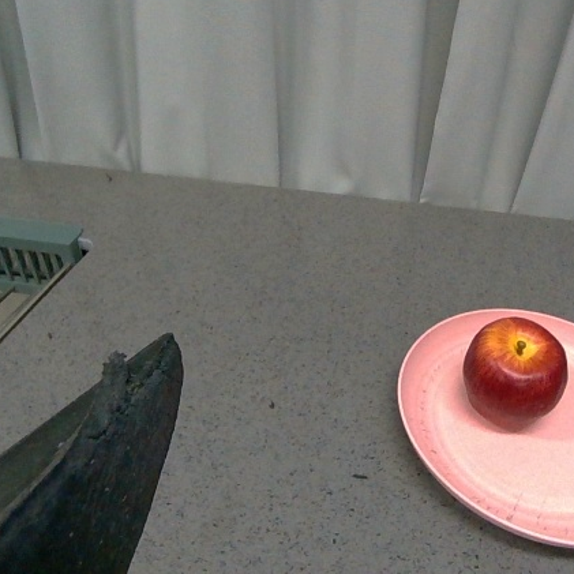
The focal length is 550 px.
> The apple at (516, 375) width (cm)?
roughly 7cm
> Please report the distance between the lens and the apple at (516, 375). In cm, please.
roughly 40cm
